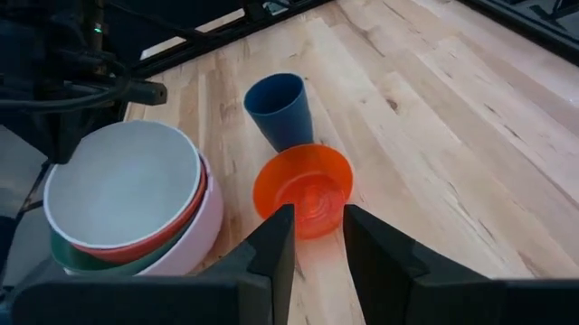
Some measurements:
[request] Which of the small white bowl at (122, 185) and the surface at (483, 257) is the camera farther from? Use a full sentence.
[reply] When the small white bowl at (122, 185) and the surface at (483, 257) are compared by camera distance, the farther is the small white bowl at (122, 185).
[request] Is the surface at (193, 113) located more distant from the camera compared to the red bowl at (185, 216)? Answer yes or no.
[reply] Yes
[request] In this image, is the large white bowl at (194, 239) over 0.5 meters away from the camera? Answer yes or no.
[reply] No
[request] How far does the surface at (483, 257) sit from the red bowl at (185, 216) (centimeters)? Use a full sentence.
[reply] The actual distance between the red bowl at (185, 216) and the surface at (483, 257) is close to 28.7 centimeters.
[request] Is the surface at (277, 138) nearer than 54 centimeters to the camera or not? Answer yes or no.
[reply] Yes
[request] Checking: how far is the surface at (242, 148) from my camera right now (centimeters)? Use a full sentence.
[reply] The surface at (242, 148) has a depth from the camera of 47.2 centimeters.
